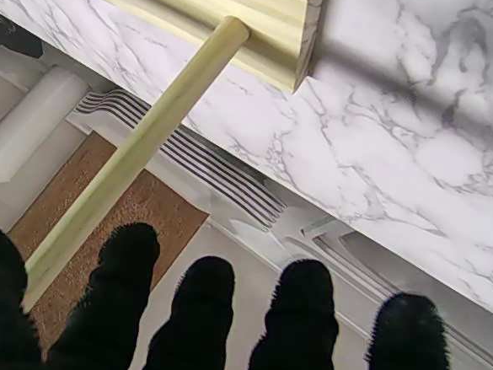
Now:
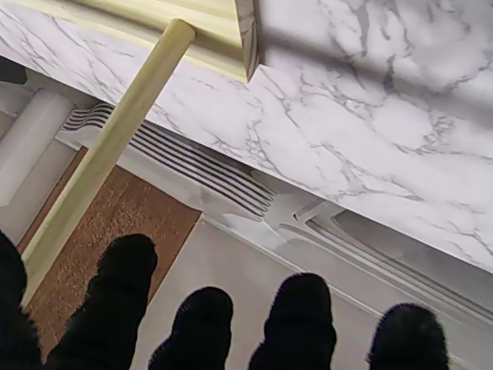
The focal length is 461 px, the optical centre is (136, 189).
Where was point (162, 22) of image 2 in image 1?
[214, 17]
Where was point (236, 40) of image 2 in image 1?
[293, 49]
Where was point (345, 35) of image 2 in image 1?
[416, 60]
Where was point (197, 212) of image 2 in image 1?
[204, 215]
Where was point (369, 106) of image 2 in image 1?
[418, 136]
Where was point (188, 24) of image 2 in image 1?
[243, 23]
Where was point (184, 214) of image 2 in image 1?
[190, 214]
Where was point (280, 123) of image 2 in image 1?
[311, 138]
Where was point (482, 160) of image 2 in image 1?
out of view
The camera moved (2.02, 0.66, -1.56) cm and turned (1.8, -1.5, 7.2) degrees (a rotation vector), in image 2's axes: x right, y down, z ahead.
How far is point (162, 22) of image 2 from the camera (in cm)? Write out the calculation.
Same point in image 1: (214, 17)
Lens distortion: small
With the camera's turn undone = (214, 17) rotated by (-1.8, 1.5, -7.2) degrees = (204, 24)
Shift in x = 204 - 162 = 42 px
Pixels from centre = 204 - 136 = 68 px
Depth = (focal length × move right - pixels from centre × move ahead) / shift = (461 × 2.02 - 68 × (-1.56)) / 42 = (931.22 - (-106.08)) / 42 = 1037.3 / 42 = 24.7 cm
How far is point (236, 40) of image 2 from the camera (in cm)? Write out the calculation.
Same point in image 1: (293, 49)
Lens distortion: small
With the camera's turn undone = (293, 49) rotated by (-1.8, 1.5, -7.2) degrees = (287, 44)
Shift in x = 287 - 236 = 51 px
Pixels from centre = 287 - 136 = 151 px
Depth = (focal length × move right - pixels from centre × move ahead) / shift = (461 × 2.02 - 151 × (-1.56)) / 51 = (931.22 - (-235.56)) / 51 = 1166.78 / 51 = 22.9 cm
